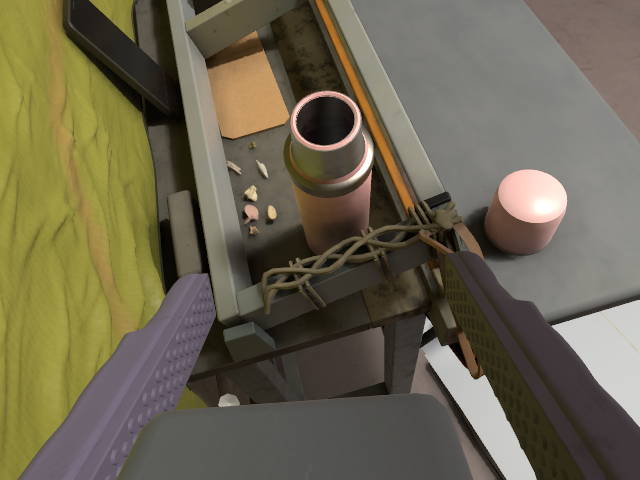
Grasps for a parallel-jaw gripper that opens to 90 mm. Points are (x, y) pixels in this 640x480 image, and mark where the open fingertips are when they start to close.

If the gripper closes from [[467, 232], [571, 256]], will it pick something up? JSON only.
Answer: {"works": false, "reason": "slips"}

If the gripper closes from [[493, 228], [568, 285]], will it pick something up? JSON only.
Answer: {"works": false, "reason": "finger_hits_object"}

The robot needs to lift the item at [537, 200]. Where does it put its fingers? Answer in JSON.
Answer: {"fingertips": [[480, 197], [570, 231]]}

